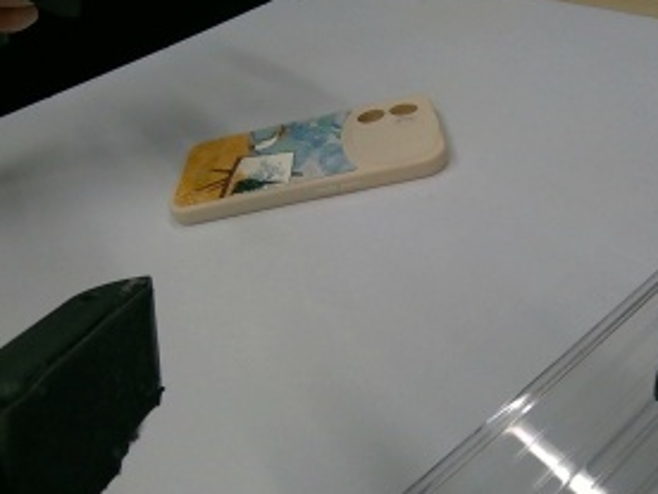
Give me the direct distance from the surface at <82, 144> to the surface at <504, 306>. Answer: approximately 376mm
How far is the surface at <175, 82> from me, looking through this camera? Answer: approximately 486mm
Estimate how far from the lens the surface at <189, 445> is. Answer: approximately 209mm
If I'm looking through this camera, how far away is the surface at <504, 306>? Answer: approximately 215mm
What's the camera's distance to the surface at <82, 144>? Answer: approximately 441mm
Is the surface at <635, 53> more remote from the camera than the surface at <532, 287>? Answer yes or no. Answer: yes
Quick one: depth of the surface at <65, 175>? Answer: approximately 409mm
